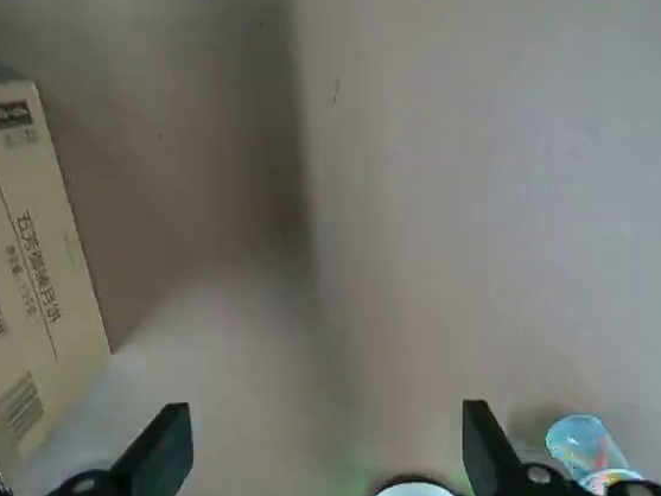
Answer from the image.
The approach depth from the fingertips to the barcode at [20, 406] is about 0.252 meters.
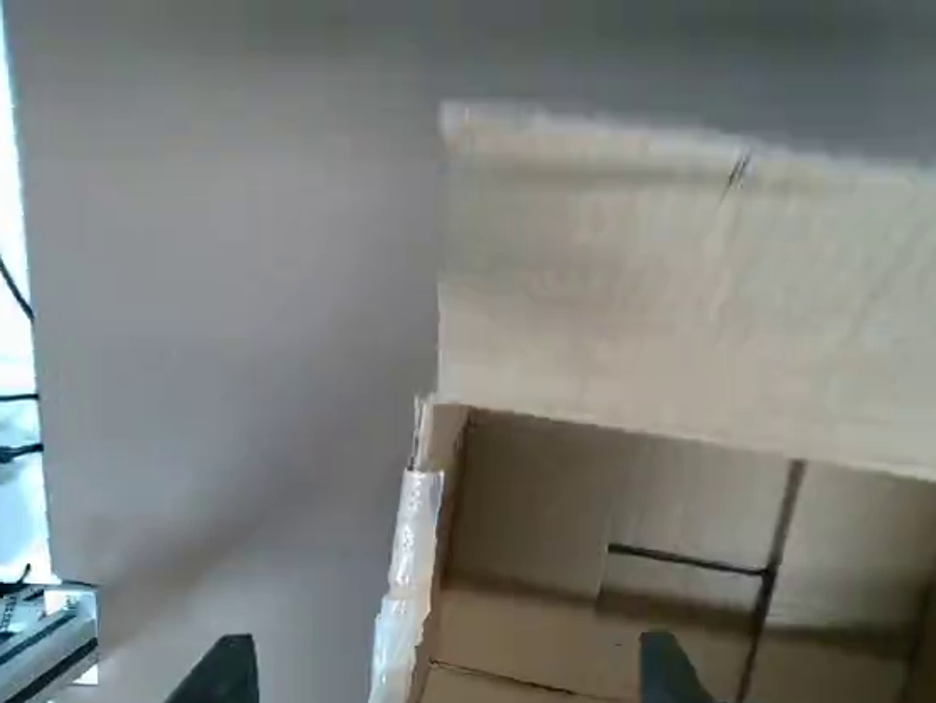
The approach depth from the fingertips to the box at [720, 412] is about 0.066 meters.
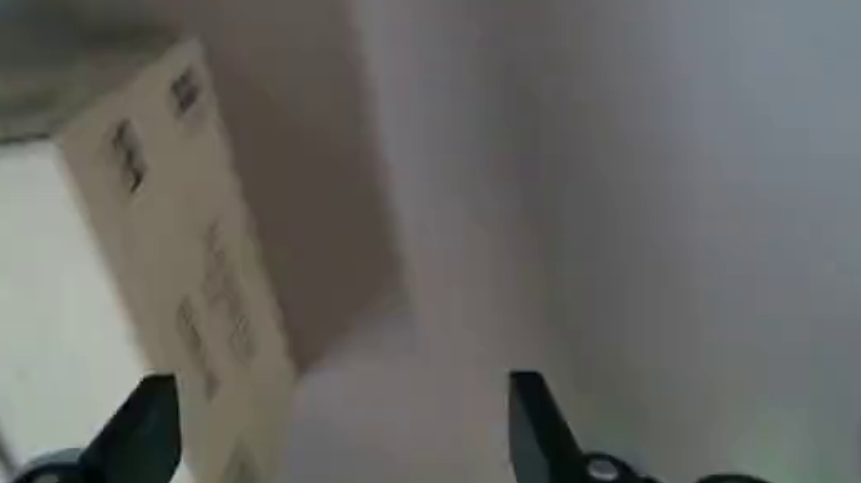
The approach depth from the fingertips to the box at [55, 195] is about 0.171 meters.
